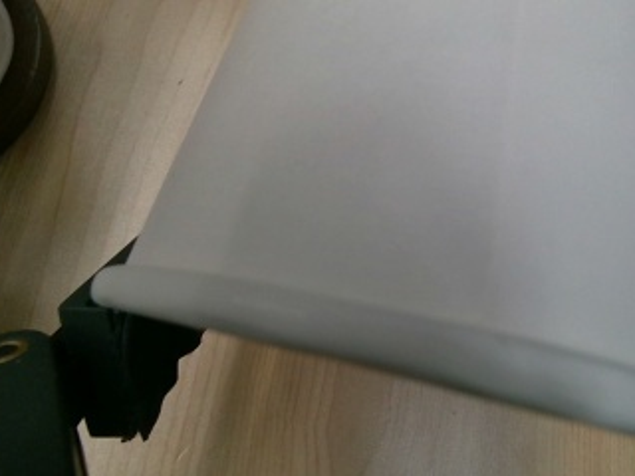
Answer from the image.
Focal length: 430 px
Measured from the camera, the point at x=126, y=231 is 0.16 m away.
The estimated depth of the point at x=300, y=395 from the camera is 0.15 m.
The scene depth at the point at x=243, y=389 is 0.15 m.
The distance from the camera to the point at x=46, y=129 is 0.16 m.
